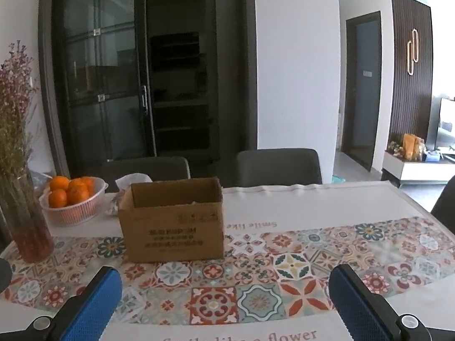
Q: How far is the open brown cardboard box from where the picture was taken?
A: 55.7 cm
Q: Grasp planning: width of the open brown cardboard box?
A: 23.1 cm
